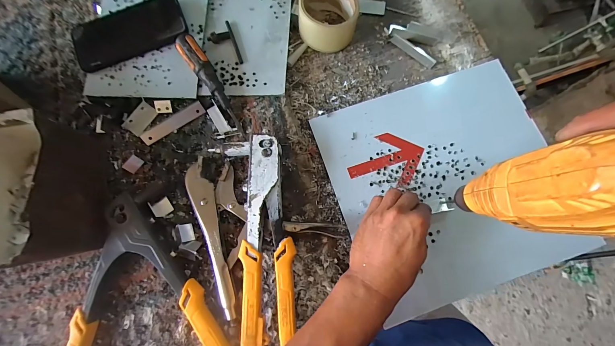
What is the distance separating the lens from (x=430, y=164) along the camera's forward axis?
37.8cm

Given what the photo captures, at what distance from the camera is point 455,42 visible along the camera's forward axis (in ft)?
1.415

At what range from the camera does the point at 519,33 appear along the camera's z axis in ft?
5.293

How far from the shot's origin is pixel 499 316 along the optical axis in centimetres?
114.5

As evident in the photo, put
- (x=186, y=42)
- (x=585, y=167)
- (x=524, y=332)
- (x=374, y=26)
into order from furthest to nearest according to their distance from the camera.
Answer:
(x=524, y=332) > (x=374, y=26) > (x=186, y=42) > (x=585, y=167)

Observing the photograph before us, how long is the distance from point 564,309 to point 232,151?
1.531 m

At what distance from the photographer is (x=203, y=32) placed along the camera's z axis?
42.6cm

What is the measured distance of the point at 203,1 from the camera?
44.2 centimetres

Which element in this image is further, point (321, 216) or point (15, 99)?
point (15, 99)

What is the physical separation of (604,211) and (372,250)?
0.180m

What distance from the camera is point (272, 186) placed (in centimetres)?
33.5

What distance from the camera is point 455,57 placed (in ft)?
1.397

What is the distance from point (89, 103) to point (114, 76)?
0.054 metres

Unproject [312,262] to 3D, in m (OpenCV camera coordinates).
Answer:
(0.006, 0.111, 0.345)

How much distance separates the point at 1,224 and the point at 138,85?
0.236 metres

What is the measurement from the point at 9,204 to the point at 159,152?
18.6 cm

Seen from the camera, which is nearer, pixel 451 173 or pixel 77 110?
pixel 451 173

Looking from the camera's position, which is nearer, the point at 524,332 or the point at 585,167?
the point at 585,167

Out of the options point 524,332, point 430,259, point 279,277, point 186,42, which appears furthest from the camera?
point 524,332

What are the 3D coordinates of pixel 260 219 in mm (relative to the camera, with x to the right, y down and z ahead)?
(-56, 55, 328)

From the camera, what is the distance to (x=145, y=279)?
0.345 m

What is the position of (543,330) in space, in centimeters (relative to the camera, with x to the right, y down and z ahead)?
(96.5, 64.4, 113.3)

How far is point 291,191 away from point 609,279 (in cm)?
159.5
